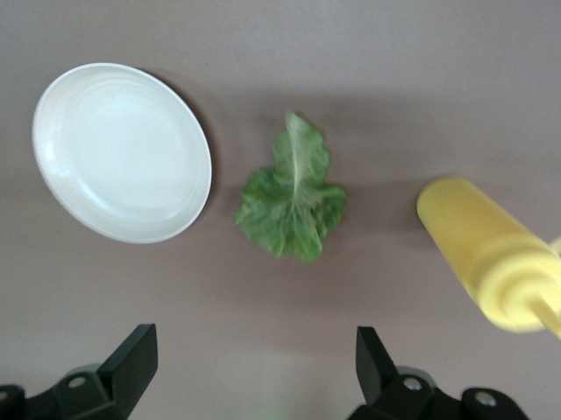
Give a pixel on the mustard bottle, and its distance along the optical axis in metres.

486,254, 0.24 m

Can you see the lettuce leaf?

yes

